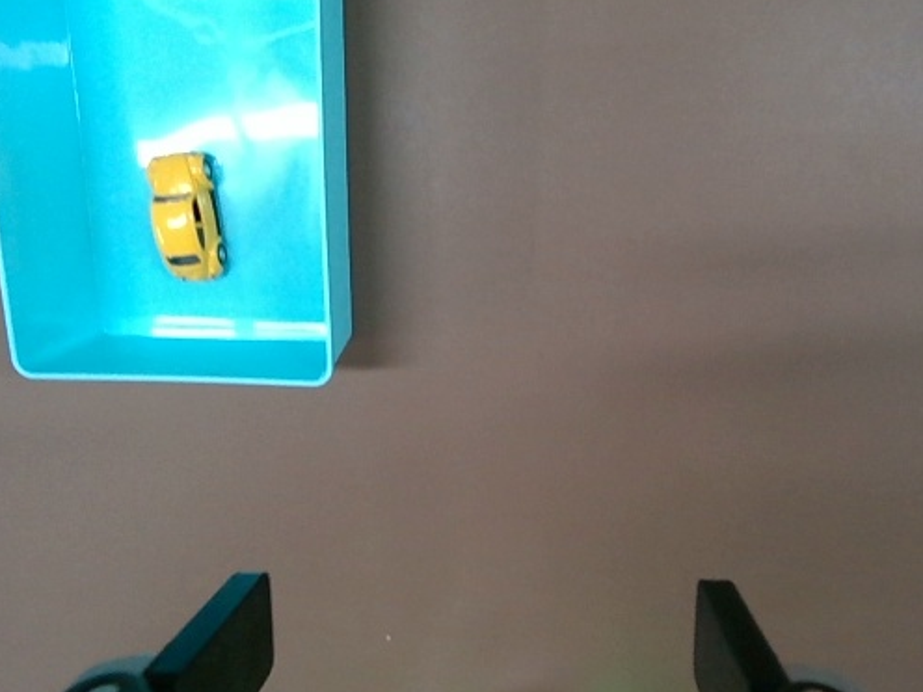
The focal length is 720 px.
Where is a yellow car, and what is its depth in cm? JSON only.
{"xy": [187, 233], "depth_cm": 57.6}
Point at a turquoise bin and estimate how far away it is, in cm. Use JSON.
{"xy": [134, 34], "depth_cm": 57.9}
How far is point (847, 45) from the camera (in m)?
0.577
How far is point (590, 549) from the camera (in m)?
0.683
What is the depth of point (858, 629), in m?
0.703
